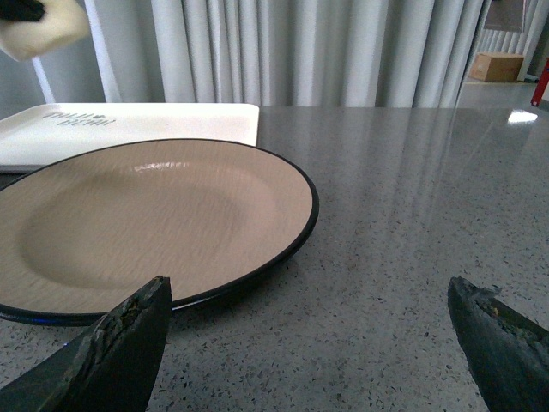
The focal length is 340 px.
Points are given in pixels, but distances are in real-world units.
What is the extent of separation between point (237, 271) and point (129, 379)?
9.8cm

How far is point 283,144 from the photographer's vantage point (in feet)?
1.555

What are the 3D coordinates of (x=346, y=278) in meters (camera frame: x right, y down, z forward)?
(0.050, 0.047, 0.236)

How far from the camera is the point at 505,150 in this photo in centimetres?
46.2

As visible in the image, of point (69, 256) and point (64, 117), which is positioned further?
point (64, 117)

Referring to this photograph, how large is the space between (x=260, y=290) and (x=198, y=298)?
0.246 feet

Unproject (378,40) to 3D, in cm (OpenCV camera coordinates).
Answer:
(18.4, -30.0, 60.1)

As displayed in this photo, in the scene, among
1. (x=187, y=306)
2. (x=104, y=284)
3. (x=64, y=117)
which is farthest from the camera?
(x=64, y=117)

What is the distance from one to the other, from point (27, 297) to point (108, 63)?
1.862 ft

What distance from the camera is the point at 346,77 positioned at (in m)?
0.658

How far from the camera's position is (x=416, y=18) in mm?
585

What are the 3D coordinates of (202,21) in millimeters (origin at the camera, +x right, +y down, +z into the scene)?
(-123, -323, 579)

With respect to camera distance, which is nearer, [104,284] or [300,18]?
[104,284]

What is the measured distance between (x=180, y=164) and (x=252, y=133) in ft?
0.694

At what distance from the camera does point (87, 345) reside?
0.230 ft

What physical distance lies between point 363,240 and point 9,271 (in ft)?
0.769

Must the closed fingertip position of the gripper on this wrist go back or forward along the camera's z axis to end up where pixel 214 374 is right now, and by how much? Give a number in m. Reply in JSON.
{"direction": "forward", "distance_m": 0.073}

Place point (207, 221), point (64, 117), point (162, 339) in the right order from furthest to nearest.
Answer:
point (64, 117) → point (207, 221) → point (162, 339)

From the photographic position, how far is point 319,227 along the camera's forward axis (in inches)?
11.51

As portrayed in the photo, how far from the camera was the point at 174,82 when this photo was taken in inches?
25.14

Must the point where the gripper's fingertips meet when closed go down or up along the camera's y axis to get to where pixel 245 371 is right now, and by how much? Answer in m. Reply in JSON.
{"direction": "down", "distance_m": 0.061}

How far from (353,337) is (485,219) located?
0.197m

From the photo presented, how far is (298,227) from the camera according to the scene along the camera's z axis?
206 millimetres

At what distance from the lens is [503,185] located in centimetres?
36.7

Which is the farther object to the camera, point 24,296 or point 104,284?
point 104,284

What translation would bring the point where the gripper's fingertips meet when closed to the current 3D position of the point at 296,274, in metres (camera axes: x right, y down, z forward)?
(0.007, 0.023, 0.140)

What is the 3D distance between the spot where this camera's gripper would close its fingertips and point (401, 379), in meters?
0.111
